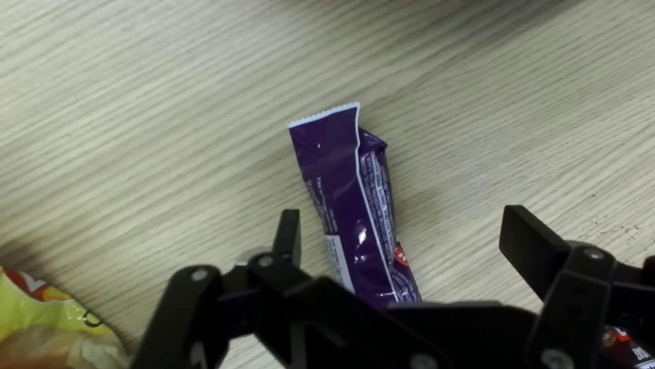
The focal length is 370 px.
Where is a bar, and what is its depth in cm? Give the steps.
Position in the image: (345, 204)
Edge pixels: (321, 220), (392, 199)
Size in pixels = √((392 − 321)² + (220 − 199)²) = 74 px
Actual size ≈ 3.4 cm
Distance from the camera = focal length × actual size ÷ size in pixels = 370 × 3.4 ÷ 74 = 17.0 cm
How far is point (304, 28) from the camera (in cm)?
18.6
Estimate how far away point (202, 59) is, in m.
0.18
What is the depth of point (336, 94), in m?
0.19
